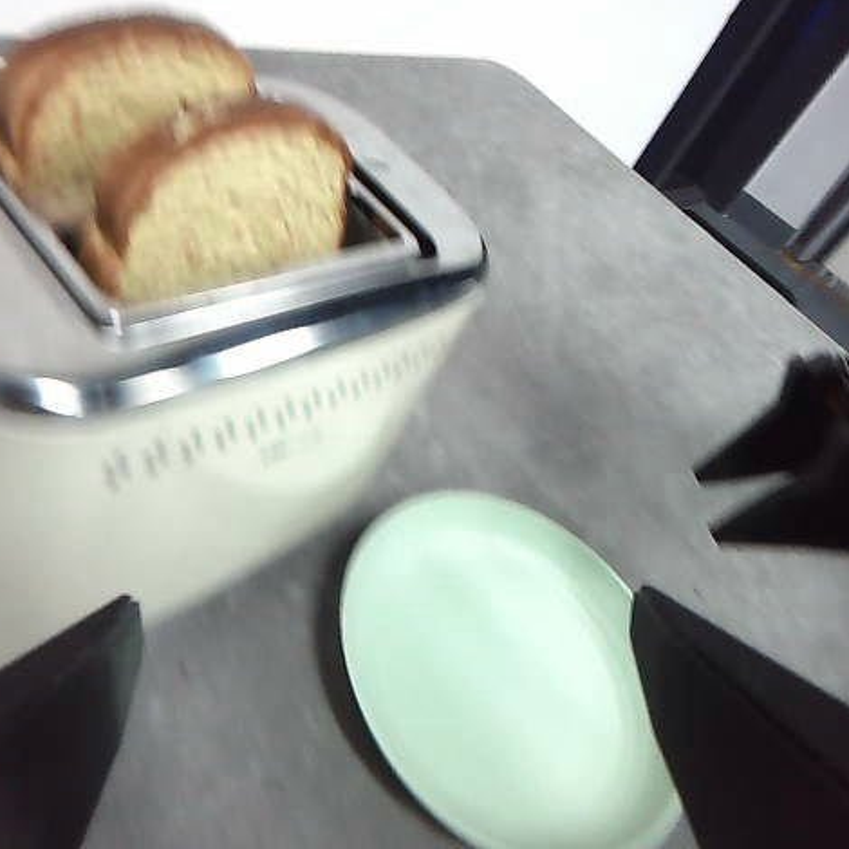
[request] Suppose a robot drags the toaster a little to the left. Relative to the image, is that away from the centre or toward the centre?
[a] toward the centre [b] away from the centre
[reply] b
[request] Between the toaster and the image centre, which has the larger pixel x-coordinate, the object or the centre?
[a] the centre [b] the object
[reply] a
